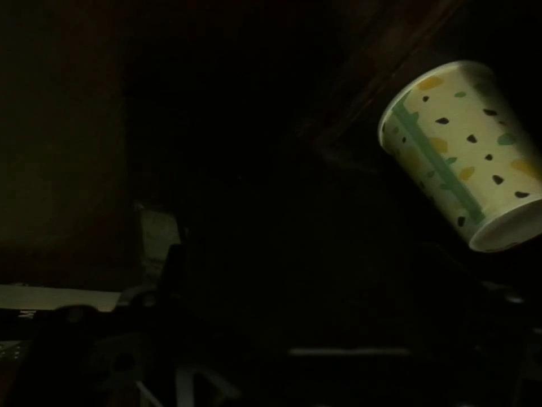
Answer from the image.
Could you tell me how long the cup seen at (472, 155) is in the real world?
13.2 centimetres
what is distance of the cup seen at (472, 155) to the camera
26.5 centimetres
